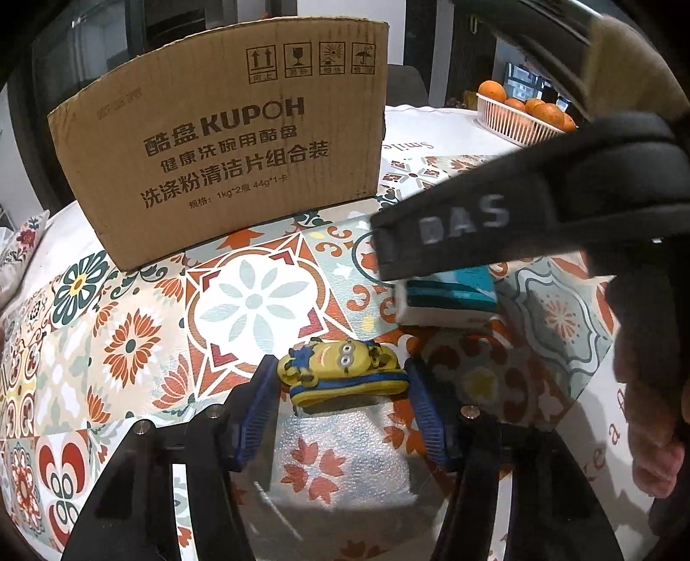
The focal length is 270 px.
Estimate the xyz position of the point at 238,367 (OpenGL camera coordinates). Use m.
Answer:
(-0.053, -0.038, -0.125)

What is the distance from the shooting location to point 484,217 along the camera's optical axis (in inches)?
1.65

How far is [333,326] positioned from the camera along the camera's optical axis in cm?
14.0

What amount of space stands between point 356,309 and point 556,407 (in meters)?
0.134

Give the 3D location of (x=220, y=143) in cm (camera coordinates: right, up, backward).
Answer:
(-7.5, 9.2, -13.2)

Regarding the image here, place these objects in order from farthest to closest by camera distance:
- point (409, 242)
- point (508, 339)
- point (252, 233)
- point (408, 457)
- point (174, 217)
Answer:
point (252, 233) → point (174, 217) → point (508, 339) → point (408, 457) → point (409, 242)

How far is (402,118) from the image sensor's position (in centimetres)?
41.7

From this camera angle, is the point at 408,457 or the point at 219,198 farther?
the point at 219,198

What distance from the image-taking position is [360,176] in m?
0.195

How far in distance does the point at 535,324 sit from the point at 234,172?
0.724 ft

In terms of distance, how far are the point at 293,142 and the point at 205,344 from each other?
0.137m

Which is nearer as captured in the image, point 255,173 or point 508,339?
point 508,339

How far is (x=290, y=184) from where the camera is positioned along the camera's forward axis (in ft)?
0.578

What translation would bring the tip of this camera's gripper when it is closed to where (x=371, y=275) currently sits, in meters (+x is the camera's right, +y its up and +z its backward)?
(0.019, 0.046, -0.033)

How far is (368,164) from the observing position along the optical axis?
0.188m

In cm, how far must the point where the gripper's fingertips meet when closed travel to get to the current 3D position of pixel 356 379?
3.3

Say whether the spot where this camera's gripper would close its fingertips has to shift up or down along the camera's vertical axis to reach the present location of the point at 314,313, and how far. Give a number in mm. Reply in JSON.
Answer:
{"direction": "up", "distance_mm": 24}

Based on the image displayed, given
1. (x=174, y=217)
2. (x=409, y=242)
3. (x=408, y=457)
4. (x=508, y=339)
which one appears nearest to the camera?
(x=409, y=242)

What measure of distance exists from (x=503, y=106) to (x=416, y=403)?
562 mm

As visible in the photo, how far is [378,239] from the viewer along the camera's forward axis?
0.067 meters

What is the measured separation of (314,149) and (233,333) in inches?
5.10

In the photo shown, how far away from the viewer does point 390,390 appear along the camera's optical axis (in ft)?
0.351

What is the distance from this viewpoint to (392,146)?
0.308 metres

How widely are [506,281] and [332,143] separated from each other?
0.510 ft

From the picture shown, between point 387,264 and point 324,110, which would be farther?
point 324,110

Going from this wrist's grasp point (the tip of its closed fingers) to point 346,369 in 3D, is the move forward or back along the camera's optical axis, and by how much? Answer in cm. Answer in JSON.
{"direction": "back", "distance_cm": 3.4}

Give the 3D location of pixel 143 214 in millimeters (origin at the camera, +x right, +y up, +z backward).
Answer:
(-136, 55, -139)
